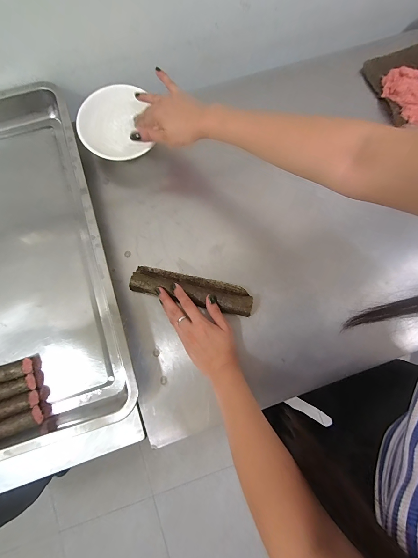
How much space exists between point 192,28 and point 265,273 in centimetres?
47.7

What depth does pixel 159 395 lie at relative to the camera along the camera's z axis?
423 millimetres

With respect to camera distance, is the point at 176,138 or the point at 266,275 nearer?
the point at 176,138

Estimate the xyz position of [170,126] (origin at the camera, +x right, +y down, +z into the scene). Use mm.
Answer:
(-57, -228, 391)

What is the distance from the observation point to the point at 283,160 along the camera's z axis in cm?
34.2

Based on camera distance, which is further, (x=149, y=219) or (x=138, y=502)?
(x=138, y=502)

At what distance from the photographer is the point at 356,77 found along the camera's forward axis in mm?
545

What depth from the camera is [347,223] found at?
1.567ft

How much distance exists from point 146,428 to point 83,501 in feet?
3.481

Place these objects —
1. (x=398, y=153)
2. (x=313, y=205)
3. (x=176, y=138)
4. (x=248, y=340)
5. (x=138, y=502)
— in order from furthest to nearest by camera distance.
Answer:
(x=138, y=502) > (x=313, y=205) > (x=248, y=340) > (x=176, y=138) > (x=398, y=153)

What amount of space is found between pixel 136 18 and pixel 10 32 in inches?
8.07

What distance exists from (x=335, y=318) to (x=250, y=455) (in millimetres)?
256

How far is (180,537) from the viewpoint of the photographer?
1.089 meters

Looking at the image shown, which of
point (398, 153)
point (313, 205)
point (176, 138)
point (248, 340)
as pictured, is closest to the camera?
point (398, 153)

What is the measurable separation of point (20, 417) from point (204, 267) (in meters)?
0.363

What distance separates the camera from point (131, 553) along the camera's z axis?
1.055 metres

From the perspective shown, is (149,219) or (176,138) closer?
(176,138)

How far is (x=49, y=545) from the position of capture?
106.0 cm

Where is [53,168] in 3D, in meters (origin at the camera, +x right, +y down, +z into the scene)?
(-0.333, -0.236, 0.561)

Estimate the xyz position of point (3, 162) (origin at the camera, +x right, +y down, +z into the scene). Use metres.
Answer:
(-0.411, -0.232, 0.522)

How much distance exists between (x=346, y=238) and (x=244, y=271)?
20.0 cm

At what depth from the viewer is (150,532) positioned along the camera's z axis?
1.075 metres

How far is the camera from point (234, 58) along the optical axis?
540 millimetres
